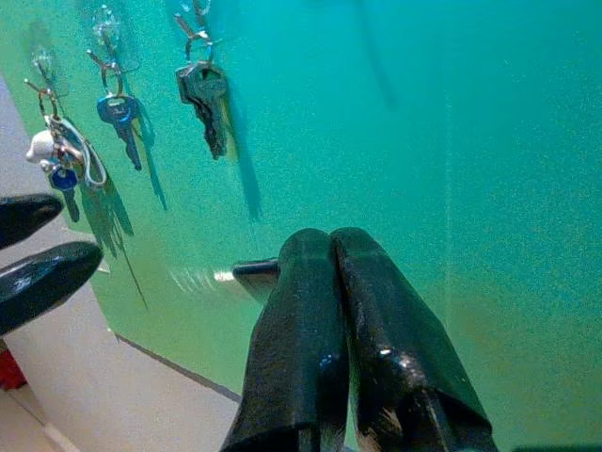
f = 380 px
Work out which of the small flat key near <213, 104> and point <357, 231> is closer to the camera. Point <357, 231>.
